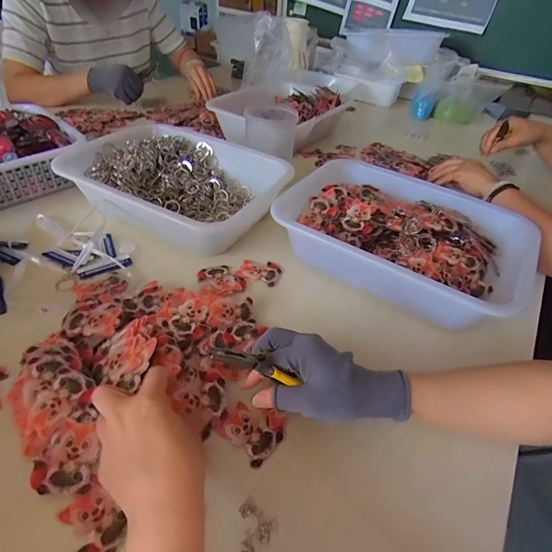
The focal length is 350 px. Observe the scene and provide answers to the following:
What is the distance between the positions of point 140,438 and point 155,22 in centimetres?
128.2

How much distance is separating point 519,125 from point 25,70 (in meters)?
1.166

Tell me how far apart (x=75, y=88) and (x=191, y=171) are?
21.66 inches

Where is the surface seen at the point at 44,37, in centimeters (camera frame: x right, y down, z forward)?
(-61.5, -63.3, 93.3)

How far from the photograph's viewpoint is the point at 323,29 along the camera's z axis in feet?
5.452

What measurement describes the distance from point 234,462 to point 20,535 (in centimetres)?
25.3

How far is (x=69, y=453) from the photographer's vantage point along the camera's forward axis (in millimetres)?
304

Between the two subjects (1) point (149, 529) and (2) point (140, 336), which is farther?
(2) point (140, 336)

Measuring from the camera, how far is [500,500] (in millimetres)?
303

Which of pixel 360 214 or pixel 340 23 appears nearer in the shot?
pixel 360 214

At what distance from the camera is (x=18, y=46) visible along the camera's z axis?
0.901 metres

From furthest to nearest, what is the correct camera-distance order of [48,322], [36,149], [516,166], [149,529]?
[516,166] → [36,149] → [48,322] → [149,529]

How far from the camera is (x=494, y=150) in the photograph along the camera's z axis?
28.36 inches

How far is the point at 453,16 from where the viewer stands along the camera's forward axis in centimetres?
131.4

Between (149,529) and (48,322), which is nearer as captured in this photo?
(149,529)

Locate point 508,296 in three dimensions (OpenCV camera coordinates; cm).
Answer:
(31.5, 2.7, 47.7)

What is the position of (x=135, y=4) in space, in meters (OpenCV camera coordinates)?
(-0.416, -0.803, 1.043)

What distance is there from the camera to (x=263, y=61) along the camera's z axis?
101.5 cm

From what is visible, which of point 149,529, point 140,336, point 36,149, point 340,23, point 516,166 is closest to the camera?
point 149,529

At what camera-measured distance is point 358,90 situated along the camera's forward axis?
114.4 cm

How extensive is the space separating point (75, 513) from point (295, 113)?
62.3 centimetres

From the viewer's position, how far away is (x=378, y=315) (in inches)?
17.99

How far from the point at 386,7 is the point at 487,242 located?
4.457 feet
